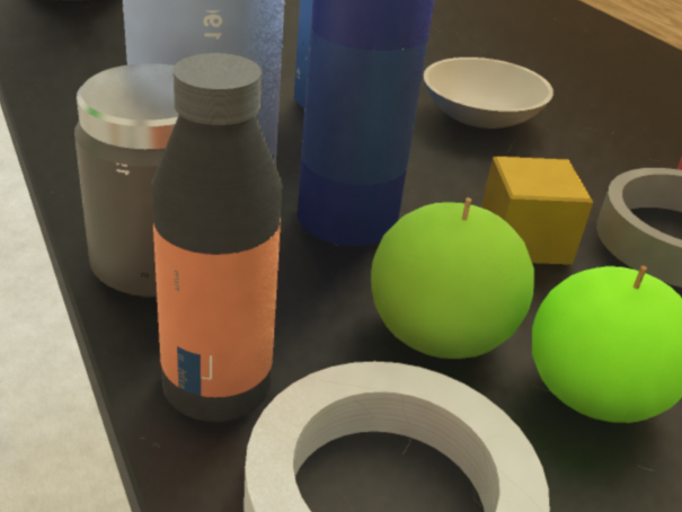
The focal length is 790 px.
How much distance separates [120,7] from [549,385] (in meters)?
0.56

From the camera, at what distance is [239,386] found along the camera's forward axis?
0.33 metres

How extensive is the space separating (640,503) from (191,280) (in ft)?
0.65

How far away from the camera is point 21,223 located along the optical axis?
2.03 m

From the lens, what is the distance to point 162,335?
0.32 meters

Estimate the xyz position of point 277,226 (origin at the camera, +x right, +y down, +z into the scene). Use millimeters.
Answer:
(-24, -11, 297)

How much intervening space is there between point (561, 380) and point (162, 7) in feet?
0.84

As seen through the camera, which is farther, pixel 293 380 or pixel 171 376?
pixel 293 380

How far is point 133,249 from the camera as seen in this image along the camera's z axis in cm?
37.0

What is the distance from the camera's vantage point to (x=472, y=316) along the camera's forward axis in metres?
0.34

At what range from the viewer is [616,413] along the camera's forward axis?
0.33m

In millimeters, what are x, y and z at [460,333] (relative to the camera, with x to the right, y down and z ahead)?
(51, 33, 345)

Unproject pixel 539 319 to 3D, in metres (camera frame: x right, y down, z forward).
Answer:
(0.086, 0.028, 0.351)

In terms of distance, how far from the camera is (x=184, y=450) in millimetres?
320

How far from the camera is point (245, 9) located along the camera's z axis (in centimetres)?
39.5

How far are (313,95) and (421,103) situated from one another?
0.21 metres

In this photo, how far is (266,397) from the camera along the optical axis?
13.72 inches

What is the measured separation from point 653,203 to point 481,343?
21.9 centimetres

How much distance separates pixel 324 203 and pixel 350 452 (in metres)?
0.15
